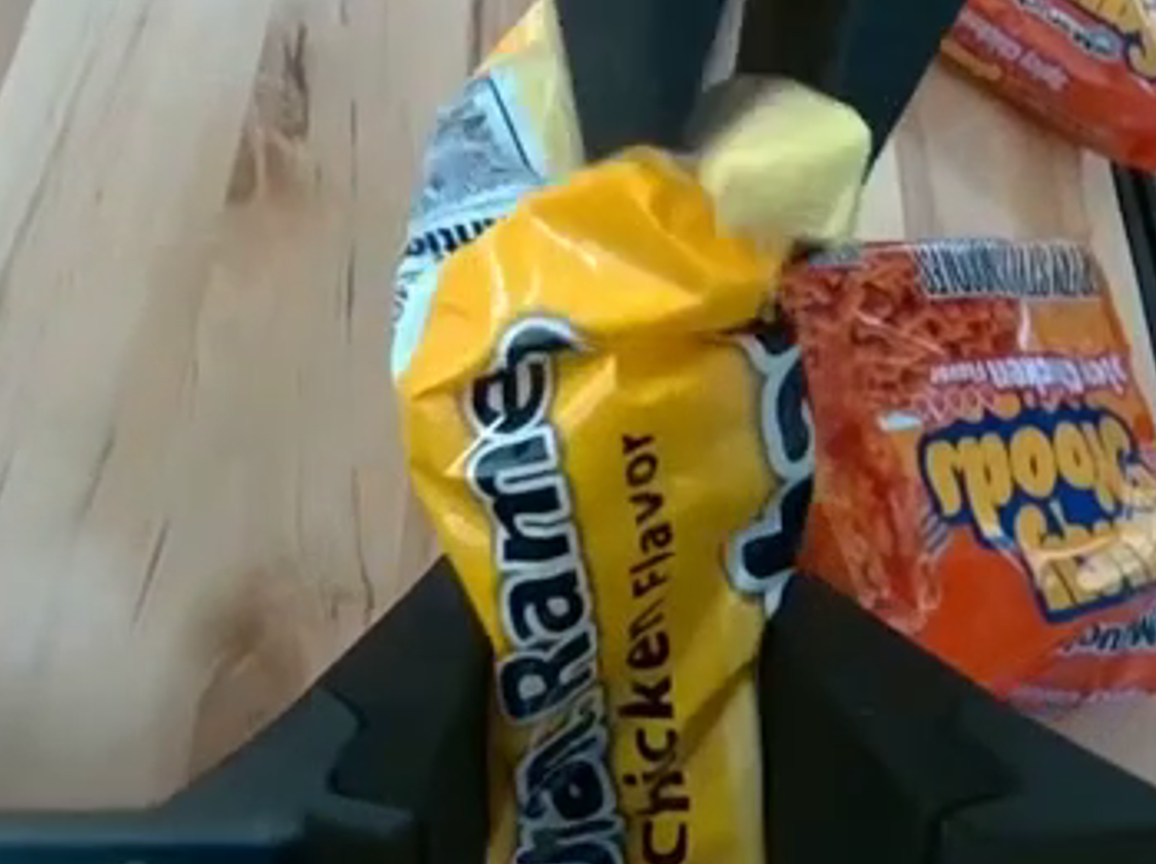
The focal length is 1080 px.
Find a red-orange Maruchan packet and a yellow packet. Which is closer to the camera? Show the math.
Red-orange Maruchan packet: at (998, 528), depth ≈ 21.4 cm
Yellow packet: at (601, 388), depth ≈ 7.6 cm
Comparison: 7.6 < 21.4
Closer: yellow packet
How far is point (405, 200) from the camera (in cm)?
23.0
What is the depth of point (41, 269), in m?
0.191
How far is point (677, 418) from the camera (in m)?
0.078
